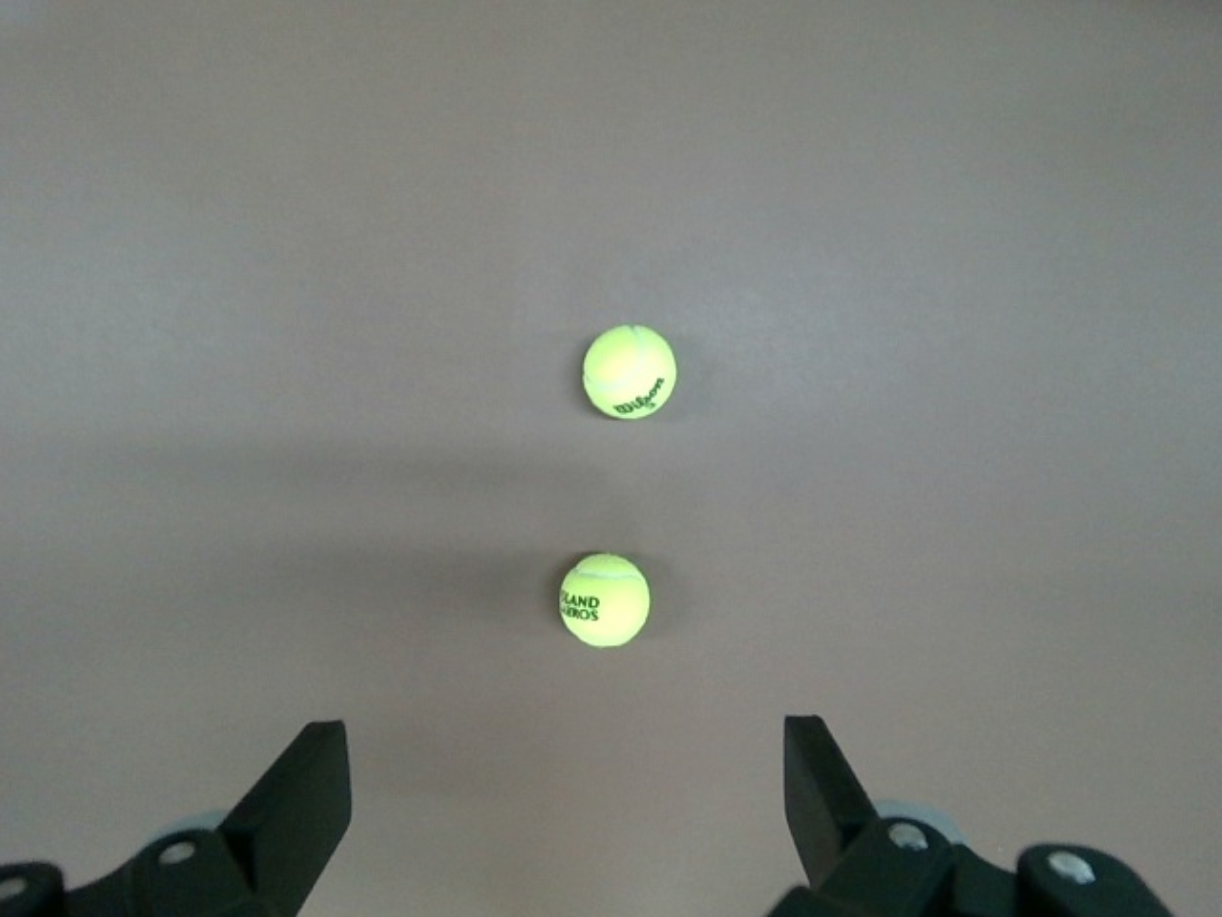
[request] Give me the width of the yellow-green tennis ball at x=604, y=591, please.
[reply] 6.5 centimetres
[request] Compute the depth of the yellow-green tennis ball at x=604, y=591 in camera coordinates.
[reply] 53.4 centimetres
